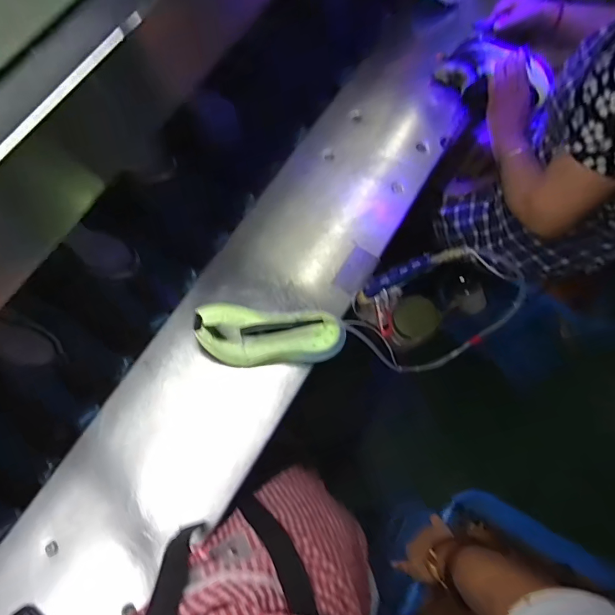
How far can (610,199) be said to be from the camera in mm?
712

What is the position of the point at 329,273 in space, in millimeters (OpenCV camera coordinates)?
(33, -54, 715)

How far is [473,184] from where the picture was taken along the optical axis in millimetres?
962

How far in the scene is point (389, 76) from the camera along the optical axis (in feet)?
3.045

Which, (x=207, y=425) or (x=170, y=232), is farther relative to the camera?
(x=170, y=232)

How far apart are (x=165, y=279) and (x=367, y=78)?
1.961 ft

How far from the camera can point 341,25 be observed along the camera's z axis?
93.7 centimetres

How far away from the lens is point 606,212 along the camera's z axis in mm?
739

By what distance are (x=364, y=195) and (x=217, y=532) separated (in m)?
0.611

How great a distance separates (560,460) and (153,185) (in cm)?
119.8

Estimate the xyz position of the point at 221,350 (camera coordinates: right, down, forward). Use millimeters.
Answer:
(-131, 66, 619)

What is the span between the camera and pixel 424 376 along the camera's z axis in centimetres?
107.5

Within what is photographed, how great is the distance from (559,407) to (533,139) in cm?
81.4

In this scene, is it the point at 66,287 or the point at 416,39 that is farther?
the point at 416,39

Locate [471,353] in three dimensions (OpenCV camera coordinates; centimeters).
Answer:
(39.0, 11.6, 105.3)

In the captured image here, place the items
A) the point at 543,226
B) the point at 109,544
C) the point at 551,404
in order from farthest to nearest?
the point at 551,404 > the point at 543,226 > the point at 109,544

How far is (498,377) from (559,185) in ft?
1.890

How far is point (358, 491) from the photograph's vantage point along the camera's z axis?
3.729 ft

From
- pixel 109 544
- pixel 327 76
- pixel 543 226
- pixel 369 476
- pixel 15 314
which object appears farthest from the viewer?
pixel 369 476

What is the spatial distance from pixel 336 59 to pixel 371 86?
10.4 centimetres

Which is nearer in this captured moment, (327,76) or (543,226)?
(543,226)

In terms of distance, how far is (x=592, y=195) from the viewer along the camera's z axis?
0.670 metres

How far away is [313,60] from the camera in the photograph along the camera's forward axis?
0.989 meters
